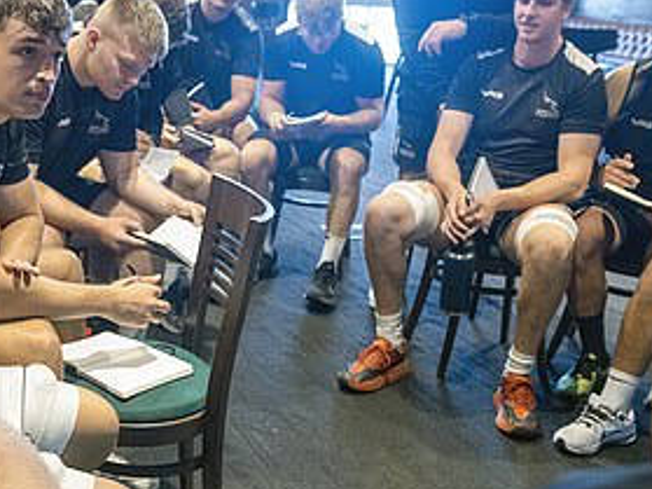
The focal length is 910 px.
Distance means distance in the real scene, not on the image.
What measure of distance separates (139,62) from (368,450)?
4.12 feet

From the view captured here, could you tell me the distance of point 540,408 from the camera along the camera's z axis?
303 centimetres

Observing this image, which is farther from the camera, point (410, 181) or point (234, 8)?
point (234, 8)

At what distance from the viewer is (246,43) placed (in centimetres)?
422

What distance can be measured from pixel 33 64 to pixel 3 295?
19.0 inches

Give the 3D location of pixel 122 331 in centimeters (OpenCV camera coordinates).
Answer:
(-58, 25, 255)

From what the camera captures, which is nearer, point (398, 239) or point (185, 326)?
point (185, 326)

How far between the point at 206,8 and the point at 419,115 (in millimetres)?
1133

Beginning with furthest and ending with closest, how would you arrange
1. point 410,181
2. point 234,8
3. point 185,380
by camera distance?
1. point 234,8
2. point 410,181
3. point 185,380

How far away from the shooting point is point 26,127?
2254 millimetres

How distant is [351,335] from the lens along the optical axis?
3.39m

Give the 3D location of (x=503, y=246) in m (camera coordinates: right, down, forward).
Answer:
(0.56, 0.01, 3.05)

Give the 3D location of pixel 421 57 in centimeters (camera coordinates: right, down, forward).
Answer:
(36, -72, 368)

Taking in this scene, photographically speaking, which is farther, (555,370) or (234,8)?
(234,8)

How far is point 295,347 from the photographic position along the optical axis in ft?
10.6

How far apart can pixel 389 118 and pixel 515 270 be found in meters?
5.23

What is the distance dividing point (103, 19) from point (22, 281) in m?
0.95

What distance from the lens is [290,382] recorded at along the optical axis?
294 centimetres

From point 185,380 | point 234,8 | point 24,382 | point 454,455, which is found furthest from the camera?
point 234,8

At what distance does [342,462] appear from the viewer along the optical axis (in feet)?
8.20

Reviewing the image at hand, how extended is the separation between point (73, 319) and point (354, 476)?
894mm

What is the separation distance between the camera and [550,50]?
10.3ft

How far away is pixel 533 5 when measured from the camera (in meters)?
3.07
